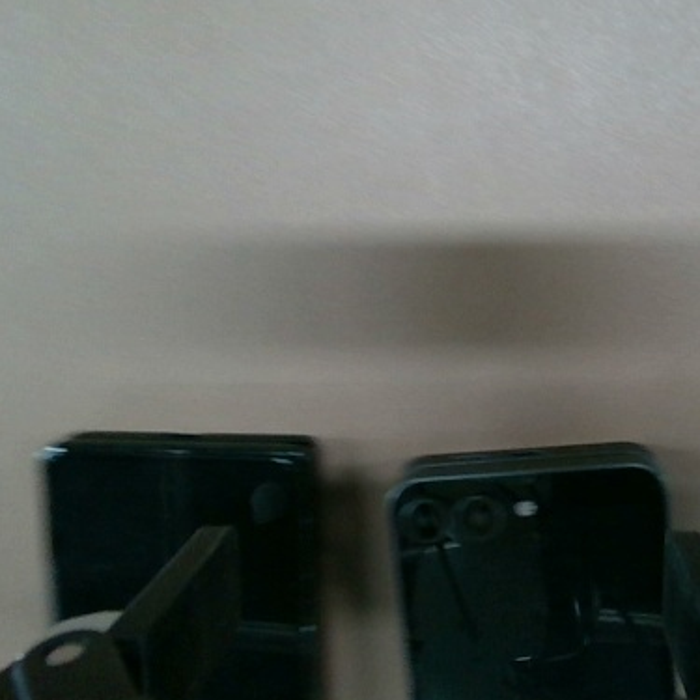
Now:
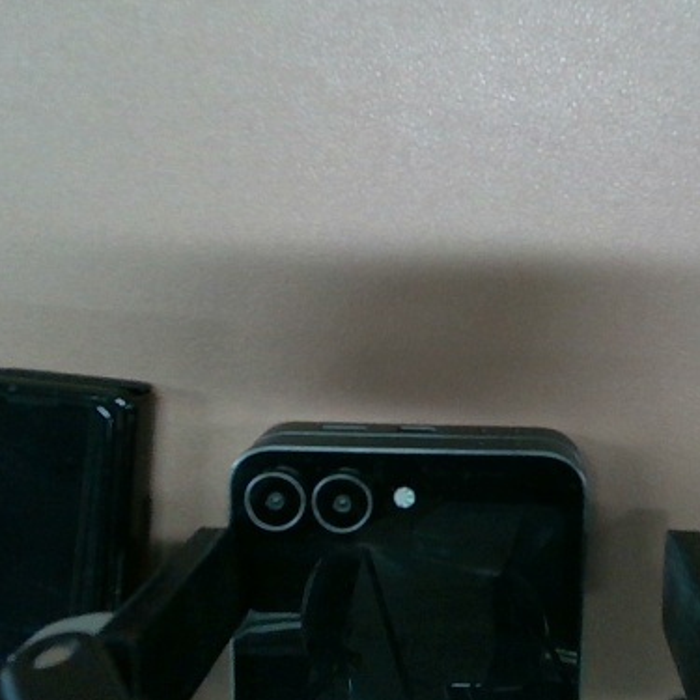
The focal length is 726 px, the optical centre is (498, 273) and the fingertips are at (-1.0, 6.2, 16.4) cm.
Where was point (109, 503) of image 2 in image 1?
[296, 527]
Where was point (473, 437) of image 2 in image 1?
[571, 455]
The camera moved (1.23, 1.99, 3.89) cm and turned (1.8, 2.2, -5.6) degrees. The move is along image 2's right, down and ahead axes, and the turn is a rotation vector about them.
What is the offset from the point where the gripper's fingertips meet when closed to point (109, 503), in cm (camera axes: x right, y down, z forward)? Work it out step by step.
Same point in image 1: (296, 527)
Lens distortion: small
With the camera's turn undone = (296, 527) rotated by (-1.8, -2.2, 5.6) degrees = (238, 533)
Shift in x = 238 - 109 = 129 px
Pixels from centre = 238 - 498 = -260 px
Depth = (focal length · move right - pixels from centre · move ahead) / shift = (726 · 1.23 - (-260) · 3.89) / 129 = (892.98 - (-1011.4)) / 129 = 1904.38 / 129 = 14.8 cm
Right of the camera = (x - centre x) · depth / focal length = (109 - 498) · 14.8 / 726 = -7.9 cm
Down from the camera = (y - centre y) · depth / focal length = (503 - 273) · 14.8 / 726 = 4.7 cm
From the fingertips = (right, down, depth) - fingertips = (-7.9, 4.7, 14.8) - (-1.0, 6.2, 16.4) = (-6.9, -1.5, -1.6) cm
Between the fingers? no
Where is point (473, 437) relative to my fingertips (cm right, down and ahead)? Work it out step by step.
Same point in image 1: (571, 455)
Lens distortion: small
With the camera's turn undone = (571, 455) rotated by (-1.8, -2.2, 5.6) degrees = (524, 484)
Shift in x = 524 - 473 = 51 px
Pixels from centre = 524 - 498 = 26 px
Depth = (focal length · move right - pixels from centre · move ahead) / shift = (726 · 1.23 - 26 · 3.89) / 51 = (892.98 - 101.14) / 51 = 791.84 / 51 = 15.5 cm
Right of the camera = (x - centre x) · depth / focal length = (473 - 498) · 15.5 / 726 = -0.5 cm
Down from the camera = (y - centre y) · depth / focal length = (437 - 273) · 15.5 / 726 = 3.5 cm
From the fingertips = (right, down, depth) - fingertips = (-0.5, 3.5, 15.5) - (-1.0, 6.2, 16.4) = (0.5, -2.7, -0.9) cm
Between the fingers? no
